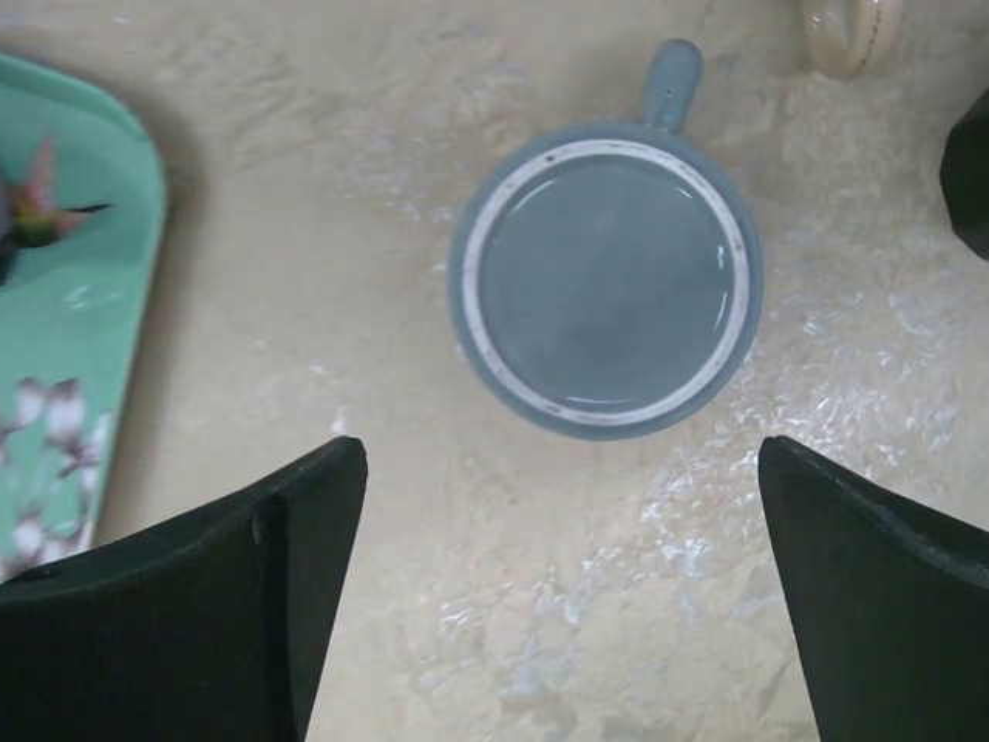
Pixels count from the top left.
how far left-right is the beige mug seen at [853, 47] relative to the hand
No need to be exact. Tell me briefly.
Should be 103 millimetres right.
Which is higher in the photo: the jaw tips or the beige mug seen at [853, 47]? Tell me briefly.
The beige mug seen at [853, 47] is higher in the photo.
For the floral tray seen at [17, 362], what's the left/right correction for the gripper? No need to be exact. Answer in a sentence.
I'd say 248 millimetres left.
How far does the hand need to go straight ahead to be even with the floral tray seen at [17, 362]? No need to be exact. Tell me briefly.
113 millimetres more.
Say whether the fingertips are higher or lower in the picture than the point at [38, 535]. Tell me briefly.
In the picture, the fingertips appear higher than the point at [38, 535].
